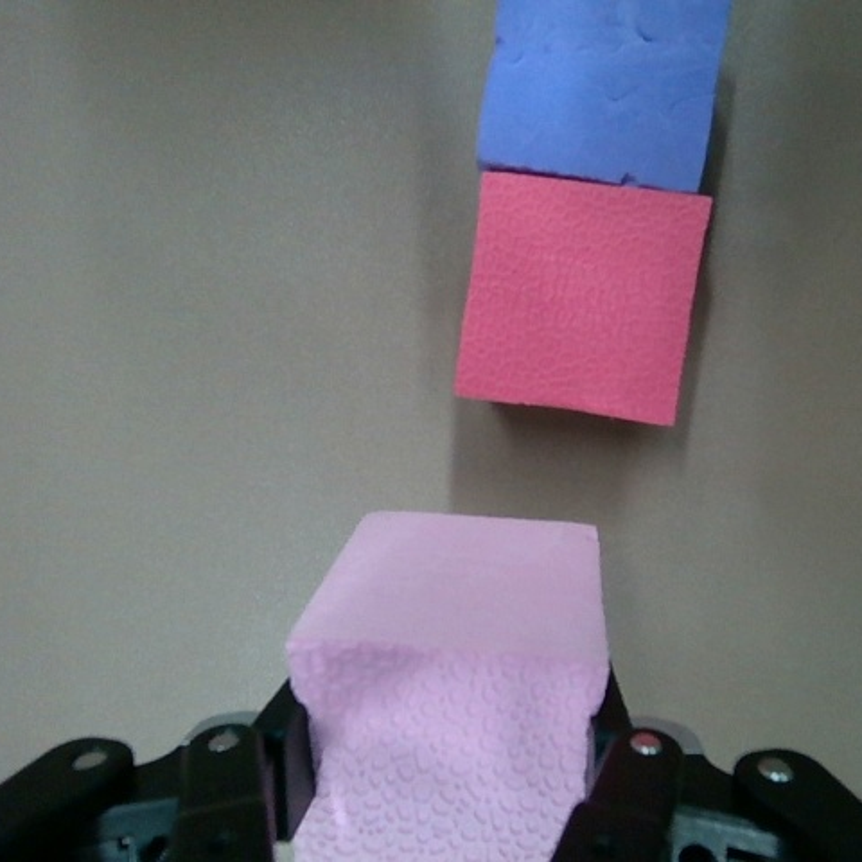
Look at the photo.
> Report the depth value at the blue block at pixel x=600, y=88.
7.0 inches
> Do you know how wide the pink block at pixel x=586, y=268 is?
2.3 inches
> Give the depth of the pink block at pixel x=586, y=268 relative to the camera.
7.3 inches
